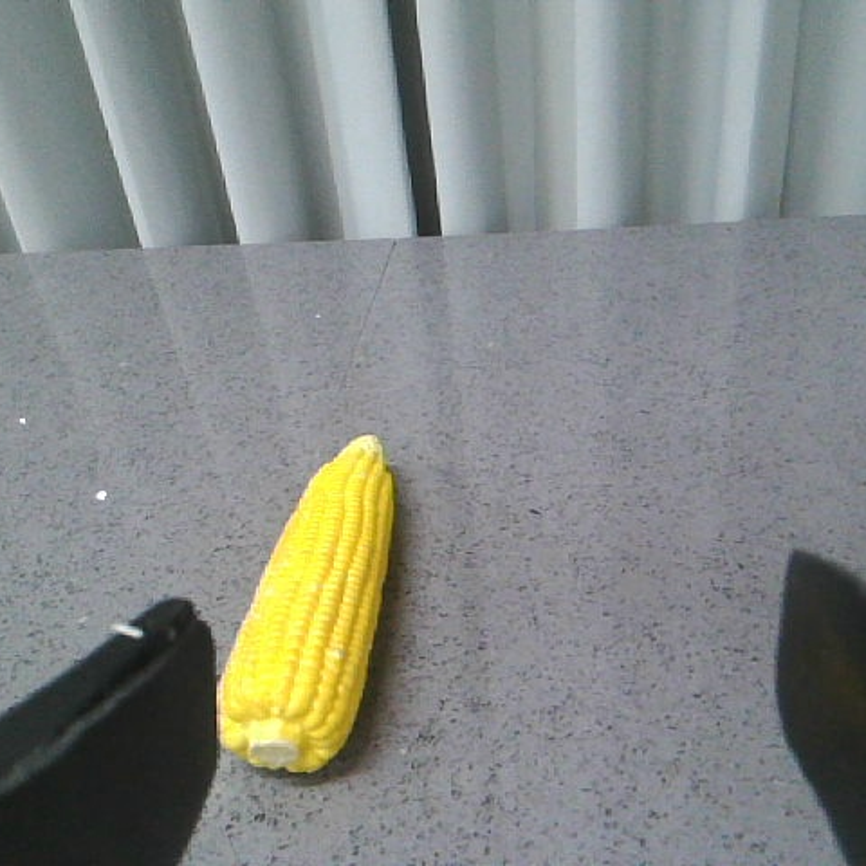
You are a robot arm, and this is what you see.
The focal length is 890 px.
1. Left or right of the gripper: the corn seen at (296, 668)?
Confirmed: left.
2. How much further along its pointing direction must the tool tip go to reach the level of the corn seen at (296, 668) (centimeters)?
16.2 centimeters or so.
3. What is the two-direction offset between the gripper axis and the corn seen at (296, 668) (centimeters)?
Move the gripper 7.0 centimeters left and 12.2 centimeters down.
